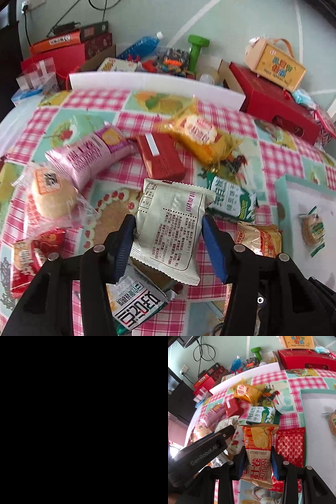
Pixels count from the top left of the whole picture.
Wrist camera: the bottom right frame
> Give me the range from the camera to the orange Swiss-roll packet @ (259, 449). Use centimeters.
9.2
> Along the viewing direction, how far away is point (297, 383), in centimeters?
18.9
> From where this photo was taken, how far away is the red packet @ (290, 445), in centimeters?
12.0
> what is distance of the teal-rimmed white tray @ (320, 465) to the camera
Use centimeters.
8.0
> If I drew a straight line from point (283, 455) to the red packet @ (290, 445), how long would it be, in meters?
0.020
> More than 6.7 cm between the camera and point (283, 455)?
Yes.
